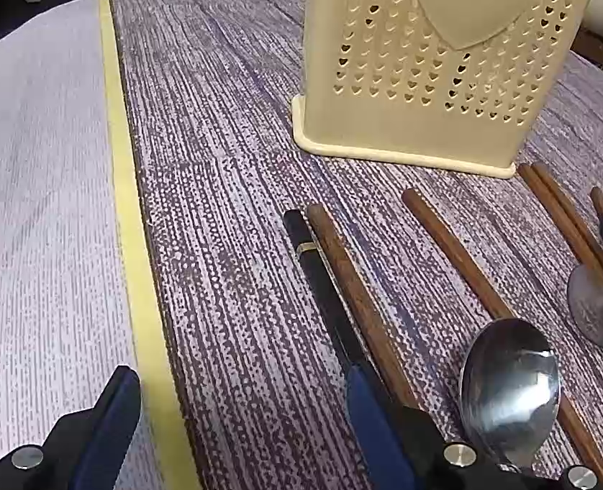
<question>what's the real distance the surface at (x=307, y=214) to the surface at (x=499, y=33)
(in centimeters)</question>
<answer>about 12.3 cm</answer>
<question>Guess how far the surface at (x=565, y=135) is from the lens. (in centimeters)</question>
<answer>about 29.3 cm</answer>
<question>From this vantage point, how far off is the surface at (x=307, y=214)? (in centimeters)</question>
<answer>about 18.9 cm</answer>
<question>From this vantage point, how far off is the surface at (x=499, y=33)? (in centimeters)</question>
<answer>about 17.1 cm</answer>
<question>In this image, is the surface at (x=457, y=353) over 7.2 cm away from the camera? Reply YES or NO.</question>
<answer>YES</answer>
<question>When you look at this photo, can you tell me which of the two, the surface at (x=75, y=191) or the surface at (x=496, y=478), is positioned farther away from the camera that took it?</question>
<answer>the surface at (x=75, y=191)</answer>
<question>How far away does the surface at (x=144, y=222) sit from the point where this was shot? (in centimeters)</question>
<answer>about 17.3 cm</answer>
